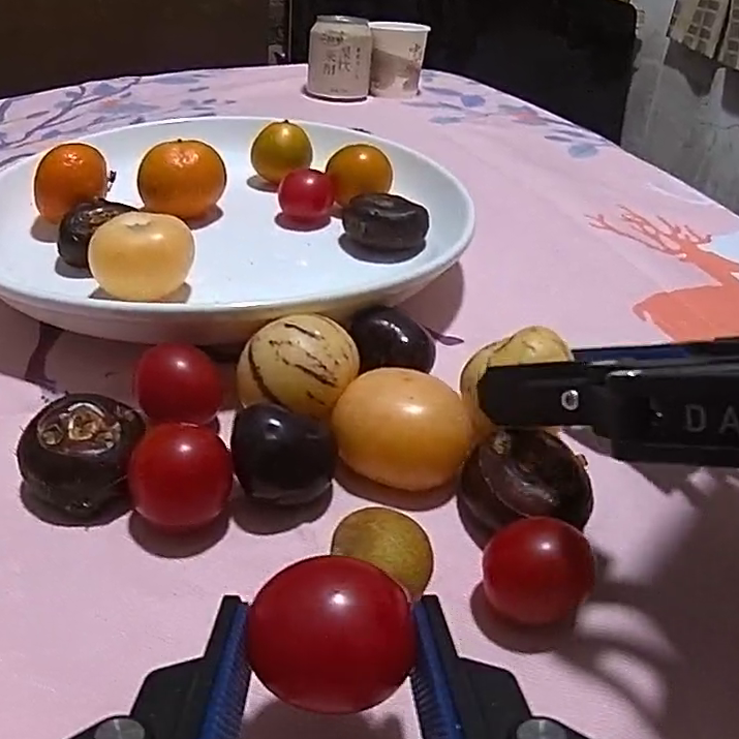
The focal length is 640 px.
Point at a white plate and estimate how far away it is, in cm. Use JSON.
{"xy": [259, 271], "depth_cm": 28.1}
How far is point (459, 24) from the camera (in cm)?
123.8
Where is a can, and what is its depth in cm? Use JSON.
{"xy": [339, 42], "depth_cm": 54.1}
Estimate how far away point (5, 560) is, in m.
0.165
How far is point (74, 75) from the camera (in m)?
1.127
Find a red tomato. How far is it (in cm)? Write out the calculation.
Location: (328, 629)
Endpoints: (246, 635), (413, 635)
Apparent span = 413 - 246 = 167 px
Real span: about 3.0 cm
Distance = focal length * real span / apparent span = 640 * 3.0 / 167 = 11.5 cm
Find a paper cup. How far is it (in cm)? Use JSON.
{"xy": [397, 42], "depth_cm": 56.5}
